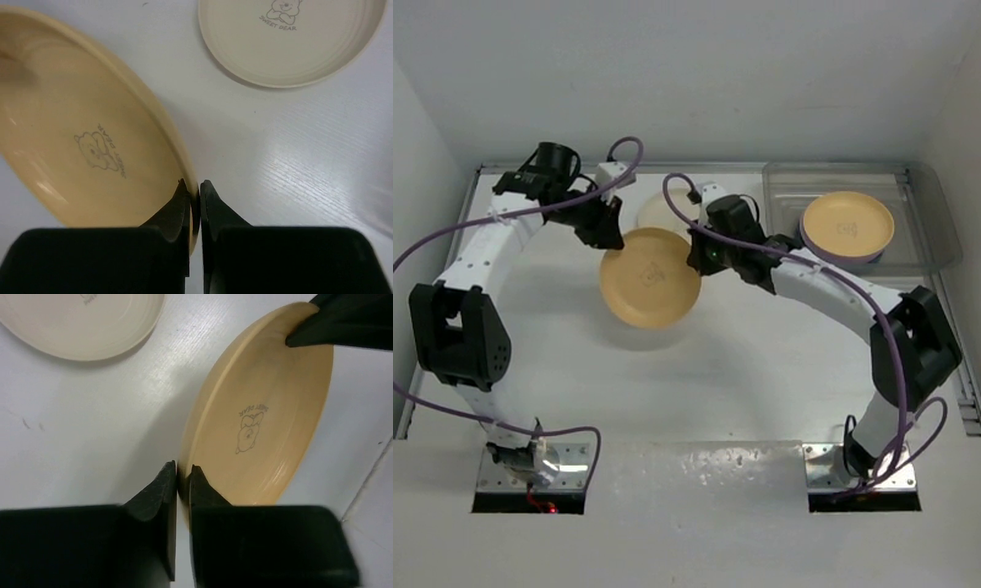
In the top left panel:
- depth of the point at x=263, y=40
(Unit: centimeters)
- about 28.5 cm
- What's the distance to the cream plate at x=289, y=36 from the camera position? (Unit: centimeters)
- about 27.9 cm
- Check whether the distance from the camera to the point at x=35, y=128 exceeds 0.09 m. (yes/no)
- yes
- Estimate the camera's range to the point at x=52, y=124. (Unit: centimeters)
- about 18.2 cm
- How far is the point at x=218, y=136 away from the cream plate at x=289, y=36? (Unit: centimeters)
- about 14.3 cm
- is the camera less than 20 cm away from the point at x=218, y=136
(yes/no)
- no
